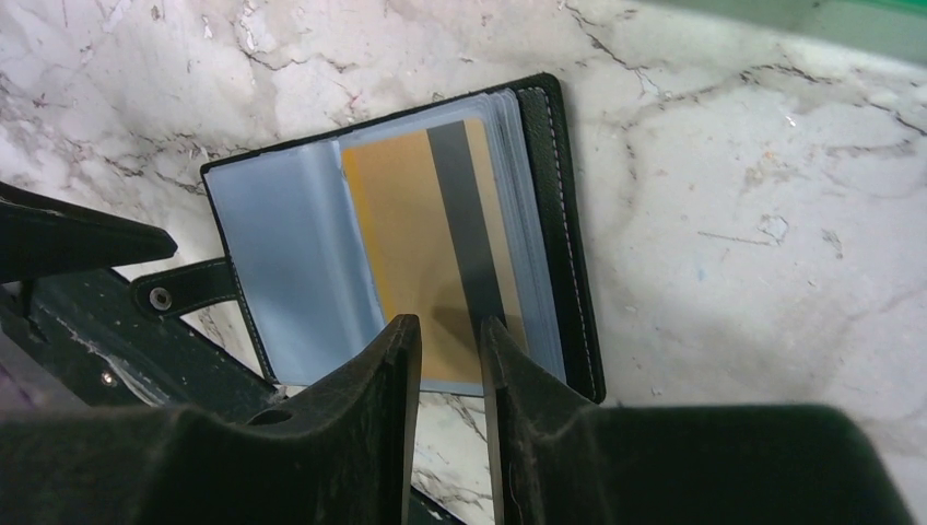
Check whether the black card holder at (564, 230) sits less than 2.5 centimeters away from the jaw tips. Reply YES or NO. NO
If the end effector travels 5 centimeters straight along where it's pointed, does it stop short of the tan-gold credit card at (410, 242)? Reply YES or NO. NO
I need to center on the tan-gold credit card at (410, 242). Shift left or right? left
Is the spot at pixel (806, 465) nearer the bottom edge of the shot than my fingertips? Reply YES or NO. YES
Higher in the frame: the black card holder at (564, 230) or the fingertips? the black card holder at (564, 230)
